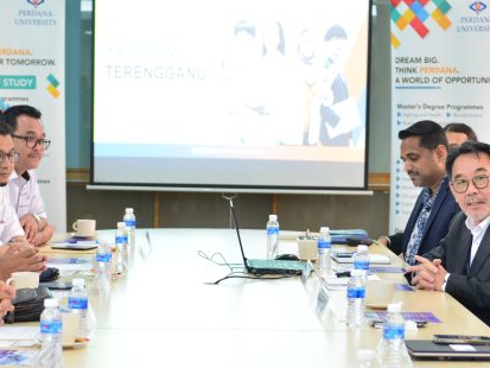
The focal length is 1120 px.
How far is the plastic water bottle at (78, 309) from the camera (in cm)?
315.8
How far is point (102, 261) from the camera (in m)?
4.402
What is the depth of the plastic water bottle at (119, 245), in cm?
475.8
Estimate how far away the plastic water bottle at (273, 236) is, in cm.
555.3
